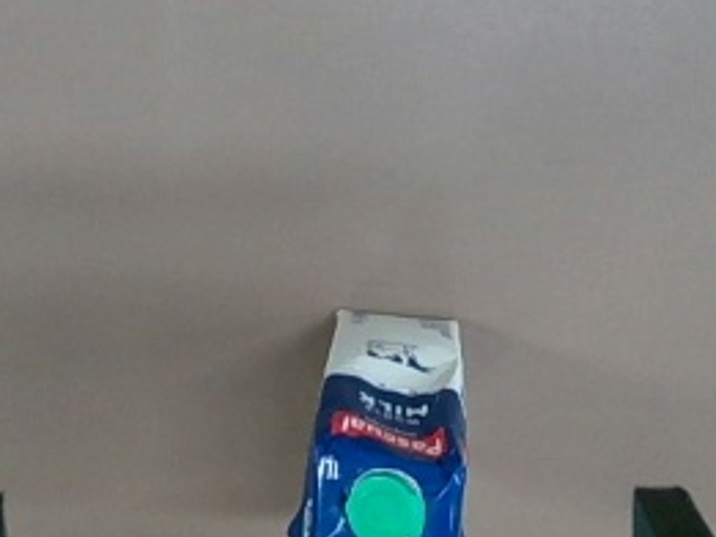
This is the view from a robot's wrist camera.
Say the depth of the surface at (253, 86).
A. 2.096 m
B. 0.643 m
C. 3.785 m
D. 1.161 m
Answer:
B
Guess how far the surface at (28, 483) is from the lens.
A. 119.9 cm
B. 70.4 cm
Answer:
B
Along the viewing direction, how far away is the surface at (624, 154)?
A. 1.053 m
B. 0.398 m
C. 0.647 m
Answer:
C
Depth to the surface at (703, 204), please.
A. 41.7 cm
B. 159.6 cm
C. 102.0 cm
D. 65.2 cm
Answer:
D
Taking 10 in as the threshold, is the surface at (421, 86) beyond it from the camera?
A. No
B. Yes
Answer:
B
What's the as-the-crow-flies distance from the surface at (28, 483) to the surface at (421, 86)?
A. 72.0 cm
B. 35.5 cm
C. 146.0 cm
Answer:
B
